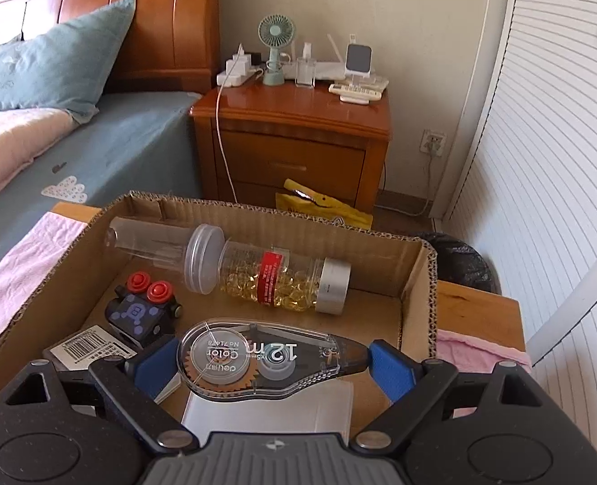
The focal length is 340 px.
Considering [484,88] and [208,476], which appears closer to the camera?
[208,476]

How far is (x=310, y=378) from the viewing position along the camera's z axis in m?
0.120

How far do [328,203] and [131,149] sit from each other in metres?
0.467

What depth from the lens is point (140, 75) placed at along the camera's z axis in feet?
2.840

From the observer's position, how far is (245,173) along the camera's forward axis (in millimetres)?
841

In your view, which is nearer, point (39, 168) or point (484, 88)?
point (39, 168)

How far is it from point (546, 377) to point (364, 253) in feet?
1.403

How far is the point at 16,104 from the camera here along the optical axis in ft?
2.182

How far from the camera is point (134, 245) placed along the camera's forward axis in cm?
23.7

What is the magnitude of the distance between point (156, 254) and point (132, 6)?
961 mm

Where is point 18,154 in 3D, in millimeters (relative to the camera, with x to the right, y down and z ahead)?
(-623, -214, 544)

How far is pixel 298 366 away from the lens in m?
0.121

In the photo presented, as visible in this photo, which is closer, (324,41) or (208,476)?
(208,476)

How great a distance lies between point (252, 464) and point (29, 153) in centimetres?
84.9

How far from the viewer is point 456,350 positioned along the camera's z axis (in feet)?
0.802

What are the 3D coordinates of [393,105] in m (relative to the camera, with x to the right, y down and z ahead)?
(0.318, -0.454, 1.024)

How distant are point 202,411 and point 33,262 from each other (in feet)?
0.933

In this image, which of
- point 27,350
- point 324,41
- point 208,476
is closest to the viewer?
point 208,476

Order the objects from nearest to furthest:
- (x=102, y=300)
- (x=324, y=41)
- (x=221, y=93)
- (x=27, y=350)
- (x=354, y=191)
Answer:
(x=27, y=350), (x=102, y=300), (x=221, y=93), (x=354, y=191), (x=324, y=41)

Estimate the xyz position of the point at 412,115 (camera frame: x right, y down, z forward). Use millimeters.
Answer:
(386, -428, 1031)

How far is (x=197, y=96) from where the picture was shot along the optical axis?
2.776 ft

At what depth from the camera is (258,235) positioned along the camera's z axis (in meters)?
0.254

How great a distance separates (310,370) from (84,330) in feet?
0.657
